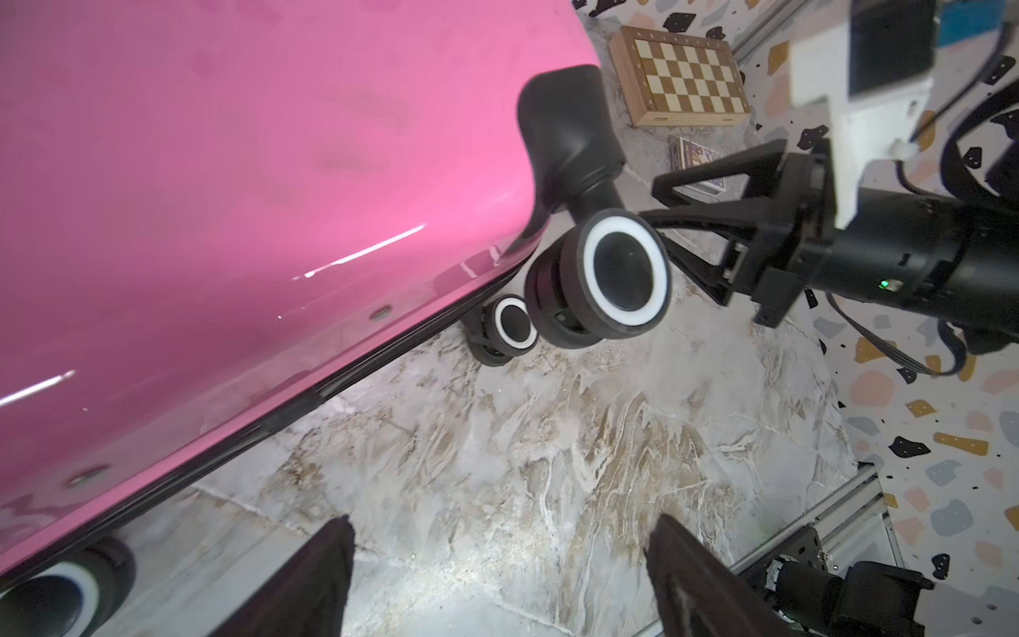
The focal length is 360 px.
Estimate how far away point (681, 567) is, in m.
0.077
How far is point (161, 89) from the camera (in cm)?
9.6
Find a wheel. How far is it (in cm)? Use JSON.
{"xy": [613, 266], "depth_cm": 16.1}
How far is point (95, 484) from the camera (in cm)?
12.5
